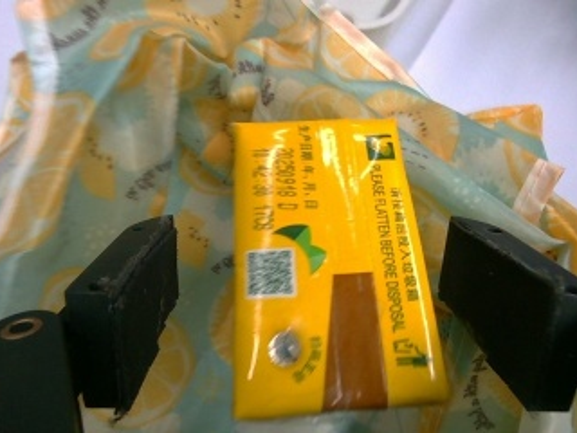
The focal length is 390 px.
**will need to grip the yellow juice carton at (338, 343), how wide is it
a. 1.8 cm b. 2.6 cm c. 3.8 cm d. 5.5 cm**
c

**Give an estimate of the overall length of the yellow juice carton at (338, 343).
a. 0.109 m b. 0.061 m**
b

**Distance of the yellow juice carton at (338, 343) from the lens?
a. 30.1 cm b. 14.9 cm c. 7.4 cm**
c

